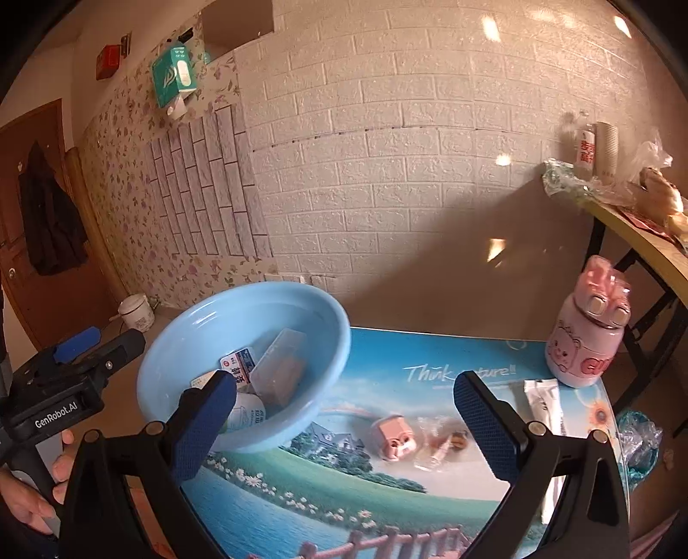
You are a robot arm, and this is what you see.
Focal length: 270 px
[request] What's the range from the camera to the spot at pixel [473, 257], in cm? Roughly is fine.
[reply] About 73cm.
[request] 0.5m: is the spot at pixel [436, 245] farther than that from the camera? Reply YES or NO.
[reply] YES.
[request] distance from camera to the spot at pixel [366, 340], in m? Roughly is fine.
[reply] About 0.38m.
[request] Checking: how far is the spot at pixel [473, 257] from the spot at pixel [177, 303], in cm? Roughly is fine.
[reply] About 159cm.
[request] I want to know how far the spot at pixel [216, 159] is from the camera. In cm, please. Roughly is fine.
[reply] About 78cm.
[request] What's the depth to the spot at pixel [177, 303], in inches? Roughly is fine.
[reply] About 55in.
